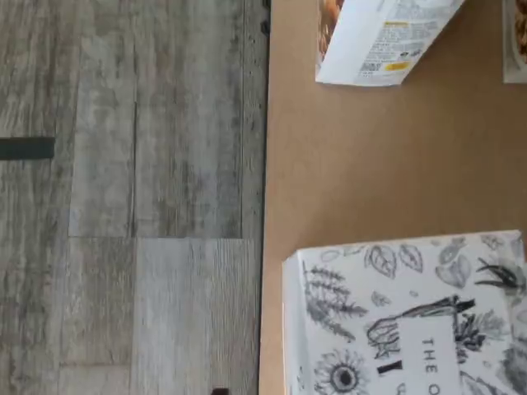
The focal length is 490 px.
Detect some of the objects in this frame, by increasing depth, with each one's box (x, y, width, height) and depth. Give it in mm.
- white food package: [282, 230, 245, 165]; 135 mm
- white food package: [315, 0, 149, 86]; 272 mm

